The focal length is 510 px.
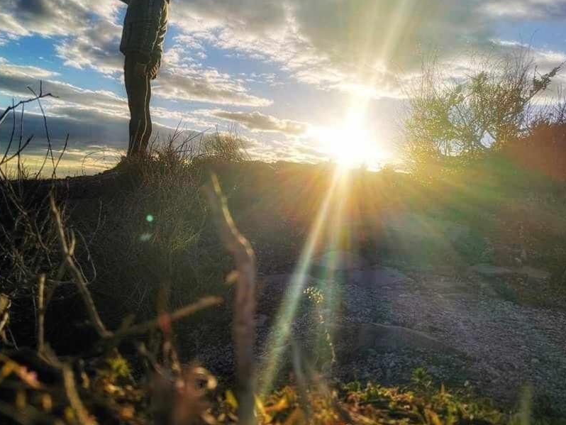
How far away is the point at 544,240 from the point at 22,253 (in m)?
5.97

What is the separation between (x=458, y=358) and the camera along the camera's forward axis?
3.48m

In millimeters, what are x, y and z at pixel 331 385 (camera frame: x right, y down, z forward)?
(233, 842, 2552)

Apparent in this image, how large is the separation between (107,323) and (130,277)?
0.61 meters

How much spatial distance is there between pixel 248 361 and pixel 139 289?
425 centimetres

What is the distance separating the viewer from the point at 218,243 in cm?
611

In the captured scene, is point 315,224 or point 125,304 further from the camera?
point 315,224

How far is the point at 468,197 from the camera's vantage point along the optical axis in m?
8.16

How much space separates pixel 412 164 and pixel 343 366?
8317mm

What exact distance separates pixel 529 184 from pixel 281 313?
6.80m

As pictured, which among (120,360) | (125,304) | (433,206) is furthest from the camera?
(433,206)

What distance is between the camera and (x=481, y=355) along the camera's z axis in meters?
3.60

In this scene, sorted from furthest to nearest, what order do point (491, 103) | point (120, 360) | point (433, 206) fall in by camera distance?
1. point (491, 103)
2. point (433, 206)
3. point (120, 360)

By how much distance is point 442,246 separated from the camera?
6.47 metres

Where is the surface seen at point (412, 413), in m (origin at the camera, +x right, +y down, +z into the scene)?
(0.49, 0.76, 2.01)

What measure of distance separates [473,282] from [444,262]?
0.58 metres

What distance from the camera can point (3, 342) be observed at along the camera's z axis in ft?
6.79

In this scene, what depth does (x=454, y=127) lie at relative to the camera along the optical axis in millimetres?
10826

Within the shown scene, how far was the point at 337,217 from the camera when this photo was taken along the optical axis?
7.16 m

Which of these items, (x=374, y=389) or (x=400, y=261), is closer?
(x=374, y=389)

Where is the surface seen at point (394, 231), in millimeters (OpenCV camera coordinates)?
(1435, 245, 6768)

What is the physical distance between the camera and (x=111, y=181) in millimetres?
6561
